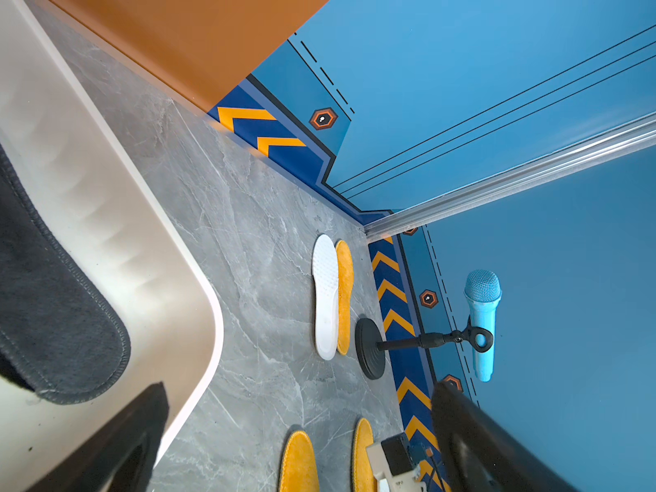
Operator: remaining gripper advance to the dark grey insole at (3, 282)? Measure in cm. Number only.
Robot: 7.4
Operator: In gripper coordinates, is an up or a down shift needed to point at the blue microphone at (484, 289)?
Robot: down
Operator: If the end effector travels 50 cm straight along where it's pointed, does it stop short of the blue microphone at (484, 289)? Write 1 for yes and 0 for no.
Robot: 0
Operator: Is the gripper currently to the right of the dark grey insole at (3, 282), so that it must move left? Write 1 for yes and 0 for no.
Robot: 1
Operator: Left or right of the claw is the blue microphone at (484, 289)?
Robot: right
